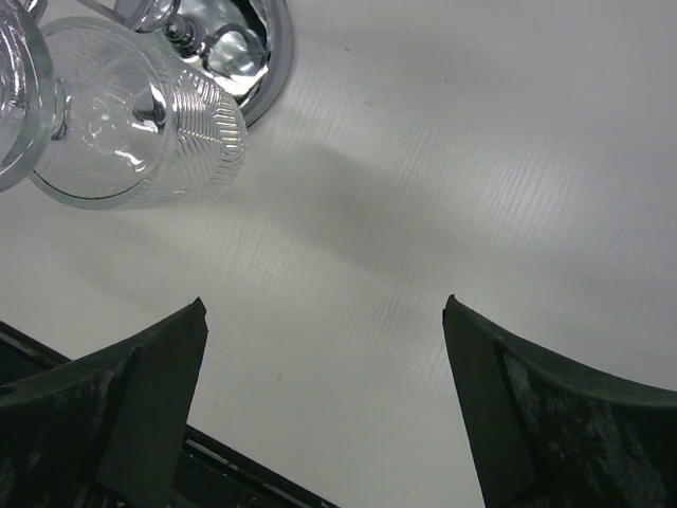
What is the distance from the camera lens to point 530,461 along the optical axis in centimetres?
8.2

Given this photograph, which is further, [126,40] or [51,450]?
[126,40]

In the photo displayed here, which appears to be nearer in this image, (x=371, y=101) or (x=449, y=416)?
(x=371, y=101)

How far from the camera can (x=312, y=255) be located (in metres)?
0.33

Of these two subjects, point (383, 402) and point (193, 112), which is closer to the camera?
point (193, 112)

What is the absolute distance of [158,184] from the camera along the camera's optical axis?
154 mm

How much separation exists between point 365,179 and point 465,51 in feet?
0.37

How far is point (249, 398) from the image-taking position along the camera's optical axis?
0.36 metres

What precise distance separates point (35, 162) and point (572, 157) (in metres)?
0.30

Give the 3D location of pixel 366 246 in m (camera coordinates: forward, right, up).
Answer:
(0.321, 0.019, 0.008)

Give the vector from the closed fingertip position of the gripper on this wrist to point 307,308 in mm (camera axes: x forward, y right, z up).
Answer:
(190, -22, -23)

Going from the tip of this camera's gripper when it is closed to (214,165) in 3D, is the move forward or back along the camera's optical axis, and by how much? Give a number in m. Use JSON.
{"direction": "forward", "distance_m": 0.039}

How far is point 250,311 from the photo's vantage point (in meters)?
0.35

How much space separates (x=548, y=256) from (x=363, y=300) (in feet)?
0.46

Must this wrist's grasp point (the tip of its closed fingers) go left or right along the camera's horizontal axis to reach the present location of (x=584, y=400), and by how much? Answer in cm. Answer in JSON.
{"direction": "right", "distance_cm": 4.3}

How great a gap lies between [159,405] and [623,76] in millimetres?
323

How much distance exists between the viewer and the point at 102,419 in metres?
0.08

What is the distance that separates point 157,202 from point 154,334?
7.8cm

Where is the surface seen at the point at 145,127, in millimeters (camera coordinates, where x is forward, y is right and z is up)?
(143, -68, 45)

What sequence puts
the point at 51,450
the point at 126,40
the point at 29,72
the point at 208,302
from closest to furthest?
the point at 51,450 < the point at 29,72 < the point at 126,40 < the point at 208,302

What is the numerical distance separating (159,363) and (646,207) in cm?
31.0

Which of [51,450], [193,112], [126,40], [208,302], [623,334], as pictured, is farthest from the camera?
[208,302]

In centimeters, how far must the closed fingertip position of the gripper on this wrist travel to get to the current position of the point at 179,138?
8.3

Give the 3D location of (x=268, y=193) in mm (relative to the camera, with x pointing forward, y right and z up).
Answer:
(332, -59, 50)

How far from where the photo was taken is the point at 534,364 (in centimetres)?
8.6

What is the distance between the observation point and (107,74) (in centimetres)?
13.4

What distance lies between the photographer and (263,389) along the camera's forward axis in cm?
35.9
